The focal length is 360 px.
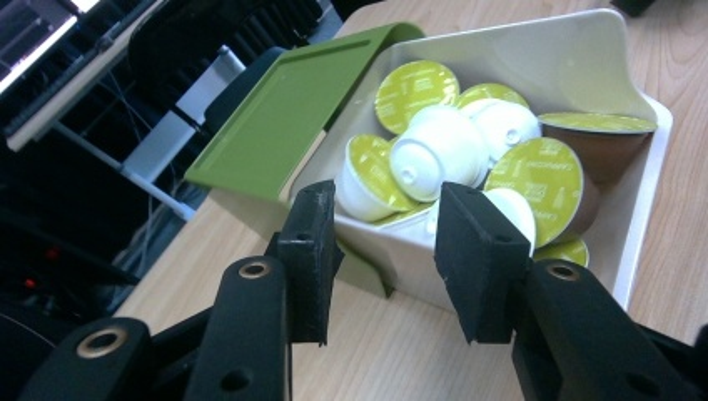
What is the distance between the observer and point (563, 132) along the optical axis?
17.6cm

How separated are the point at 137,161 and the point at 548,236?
186.0cm

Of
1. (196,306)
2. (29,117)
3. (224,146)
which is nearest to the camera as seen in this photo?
(224,146)

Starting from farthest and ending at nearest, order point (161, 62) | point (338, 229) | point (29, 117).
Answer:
point (29, 117) > point (161, 62) > point (338, 229)

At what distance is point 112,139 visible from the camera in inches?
62.59

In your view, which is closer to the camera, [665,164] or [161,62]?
[665,164]

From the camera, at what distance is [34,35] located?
1324mm

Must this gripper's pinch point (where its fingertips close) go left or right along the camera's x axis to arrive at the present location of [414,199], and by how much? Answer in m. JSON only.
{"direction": "right", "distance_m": 0.023}

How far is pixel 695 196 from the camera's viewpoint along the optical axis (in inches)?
7.97

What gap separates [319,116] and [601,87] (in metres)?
0.154

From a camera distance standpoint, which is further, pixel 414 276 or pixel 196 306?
pixel 196 306

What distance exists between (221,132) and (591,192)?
0.808 ft

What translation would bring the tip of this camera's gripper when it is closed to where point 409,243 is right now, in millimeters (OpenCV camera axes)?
(13, 10, 33)

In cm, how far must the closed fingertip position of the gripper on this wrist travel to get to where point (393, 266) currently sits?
9.1

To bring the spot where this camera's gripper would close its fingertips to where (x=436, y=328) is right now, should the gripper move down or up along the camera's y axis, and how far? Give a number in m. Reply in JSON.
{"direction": "down", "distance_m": 0.076}

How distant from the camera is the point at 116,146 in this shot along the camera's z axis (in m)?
1.603

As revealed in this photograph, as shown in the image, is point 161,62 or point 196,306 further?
point 161,62

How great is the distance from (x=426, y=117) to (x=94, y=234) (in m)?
1.947

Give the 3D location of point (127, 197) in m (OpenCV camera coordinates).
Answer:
(-1.109, -0.014, 1.764)

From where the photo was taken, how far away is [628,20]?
0.301 metres

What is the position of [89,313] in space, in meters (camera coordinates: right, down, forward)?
(-1.215, 0.516, 1.649)

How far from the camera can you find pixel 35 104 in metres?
1.294

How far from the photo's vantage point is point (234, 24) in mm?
1022

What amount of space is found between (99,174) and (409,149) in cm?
188.3

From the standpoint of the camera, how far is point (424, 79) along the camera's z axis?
0.230 meters

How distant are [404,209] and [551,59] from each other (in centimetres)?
11.3

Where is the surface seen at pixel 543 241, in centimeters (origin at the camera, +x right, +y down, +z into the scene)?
(8.1, 1.7, 15.5)
